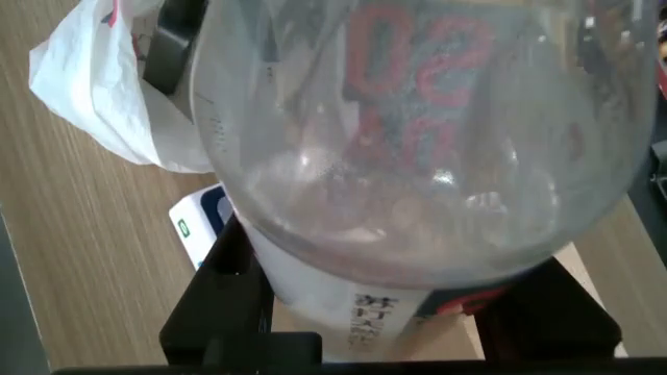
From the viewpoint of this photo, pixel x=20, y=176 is 27 cm away.
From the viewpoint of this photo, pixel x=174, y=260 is 31 cm away.
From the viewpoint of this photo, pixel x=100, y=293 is 28 cm away.
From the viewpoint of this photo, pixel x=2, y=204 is 26 cm away.
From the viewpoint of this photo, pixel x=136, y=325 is 28 cm away.
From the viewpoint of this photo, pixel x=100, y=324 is 27 cm away.
